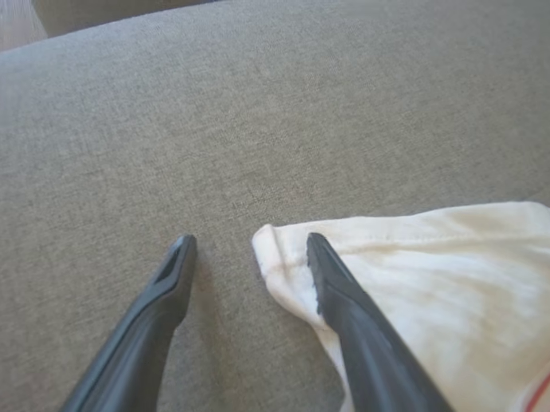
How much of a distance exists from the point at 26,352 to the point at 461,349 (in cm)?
15.3

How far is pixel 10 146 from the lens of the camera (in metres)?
0.11

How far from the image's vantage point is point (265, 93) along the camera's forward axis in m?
0.14

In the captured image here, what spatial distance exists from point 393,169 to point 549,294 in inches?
3.08

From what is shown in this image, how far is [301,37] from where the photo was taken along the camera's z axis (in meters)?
0.15

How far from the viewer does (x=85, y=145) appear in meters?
0.11

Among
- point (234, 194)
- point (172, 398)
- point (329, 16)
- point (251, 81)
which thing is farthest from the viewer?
point (329, 16)

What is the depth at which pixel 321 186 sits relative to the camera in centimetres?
12.3

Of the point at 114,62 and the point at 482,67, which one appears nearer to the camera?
the point at 114,62

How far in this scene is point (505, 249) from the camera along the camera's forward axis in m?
0.12

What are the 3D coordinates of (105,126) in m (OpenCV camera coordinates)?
(-0.074, -0.035, 0.117)

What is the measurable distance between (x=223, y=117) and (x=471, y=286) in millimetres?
123

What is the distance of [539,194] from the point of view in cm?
13.9

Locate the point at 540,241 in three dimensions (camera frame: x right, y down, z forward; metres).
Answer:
(0.114, 0.015, 0.124)

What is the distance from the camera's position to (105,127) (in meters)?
0.12

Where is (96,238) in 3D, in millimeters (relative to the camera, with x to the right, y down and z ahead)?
(-68, 13, 101)

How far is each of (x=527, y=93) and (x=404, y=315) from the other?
154 millimetres

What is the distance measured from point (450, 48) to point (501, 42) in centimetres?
4.1

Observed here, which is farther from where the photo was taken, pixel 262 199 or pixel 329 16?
pixel 329 16

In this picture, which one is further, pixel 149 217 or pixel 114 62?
pixel 114 62

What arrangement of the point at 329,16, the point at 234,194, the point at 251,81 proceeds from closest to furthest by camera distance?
the point at 234,194, the point at 251,81, the point at 329,16

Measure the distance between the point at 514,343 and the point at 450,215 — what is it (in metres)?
0.05

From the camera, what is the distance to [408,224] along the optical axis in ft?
0.40
